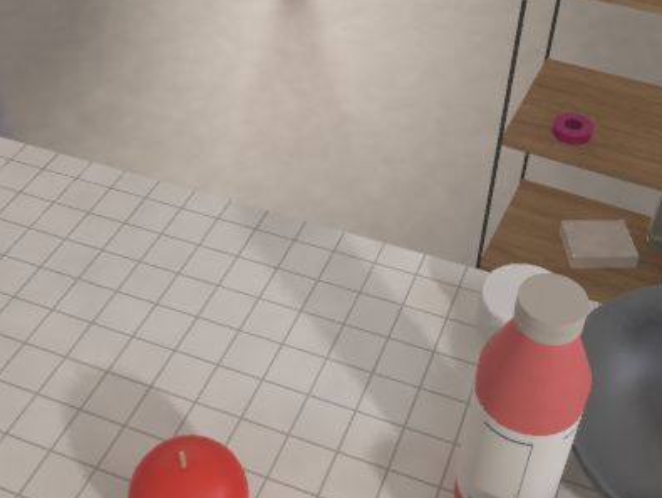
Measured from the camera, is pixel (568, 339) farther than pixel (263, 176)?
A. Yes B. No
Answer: B
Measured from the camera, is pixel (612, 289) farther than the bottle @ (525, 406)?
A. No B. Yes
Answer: B
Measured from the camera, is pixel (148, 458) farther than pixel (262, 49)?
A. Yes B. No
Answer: B
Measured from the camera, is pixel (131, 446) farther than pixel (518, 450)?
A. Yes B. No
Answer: A
